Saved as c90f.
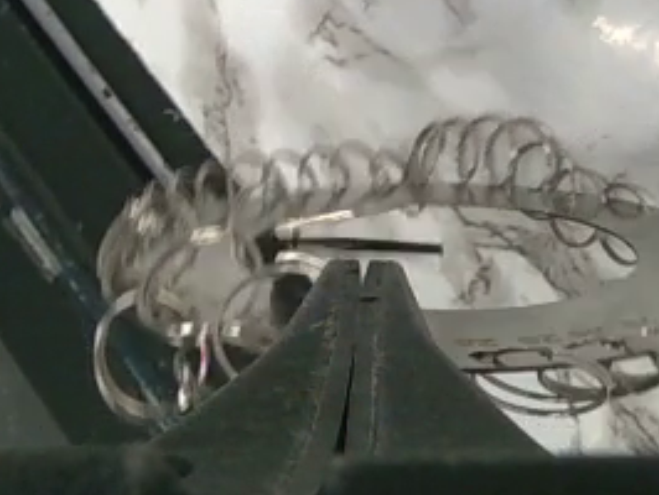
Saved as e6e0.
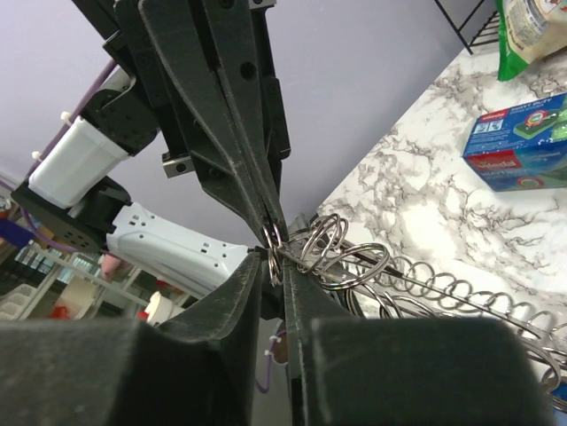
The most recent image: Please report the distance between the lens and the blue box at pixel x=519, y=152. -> 13.4 inches.
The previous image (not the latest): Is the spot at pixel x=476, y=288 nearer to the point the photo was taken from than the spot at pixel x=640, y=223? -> No.
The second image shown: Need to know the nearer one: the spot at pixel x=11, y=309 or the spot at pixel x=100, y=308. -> The spot at pixel x=11, y=309.
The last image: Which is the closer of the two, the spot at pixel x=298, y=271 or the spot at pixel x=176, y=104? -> The spot at pixel x=298, y=271.
